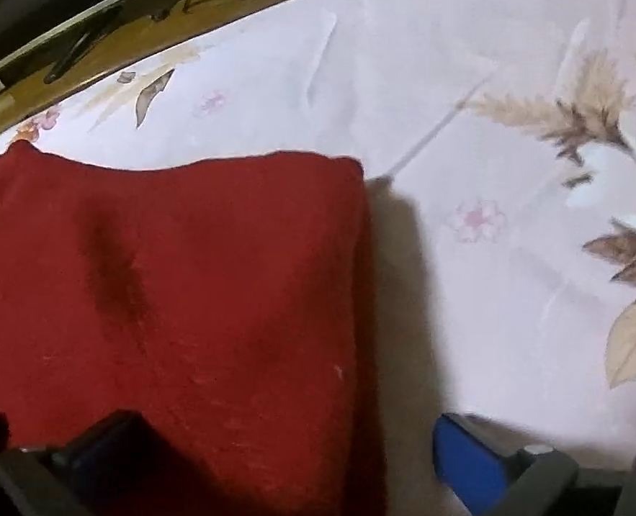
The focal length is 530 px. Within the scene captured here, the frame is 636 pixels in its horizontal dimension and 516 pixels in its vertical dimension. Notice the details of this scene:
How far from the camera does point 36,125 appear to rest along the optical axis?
44.6 cm

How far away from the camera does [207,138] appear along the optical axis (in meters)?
0.312

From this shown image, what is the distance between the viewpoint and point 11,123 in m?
0.789

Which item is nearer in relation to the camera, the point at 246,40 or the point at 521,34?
the point at 521,34

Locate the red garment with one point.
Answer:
(158, 311)

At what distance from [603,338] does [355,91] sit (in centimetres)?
19.3

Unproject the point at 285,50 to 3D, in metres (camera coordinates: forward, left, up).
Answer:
(0.352, 0.021, 0.144)

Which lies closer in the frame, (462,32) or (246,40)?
(462,32)

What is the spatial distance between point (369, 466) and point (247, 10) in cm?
67.5

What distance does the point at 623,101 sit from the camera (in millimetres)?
216

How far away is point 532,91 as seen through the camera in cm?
24.1

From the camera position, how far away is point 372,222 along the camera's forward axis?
222 mm

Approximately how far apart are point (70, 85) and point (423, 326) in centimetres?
78.2

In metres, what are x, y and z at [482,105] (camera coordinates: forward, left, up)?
(0.246, -0.080, 0.075)

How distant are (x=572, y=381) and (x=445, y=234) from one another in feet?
0.254

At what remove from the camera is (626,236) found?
0.174 metres

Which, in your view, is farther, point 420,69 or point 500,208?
point 420,69

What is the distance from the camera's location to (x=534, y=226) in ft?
0.630
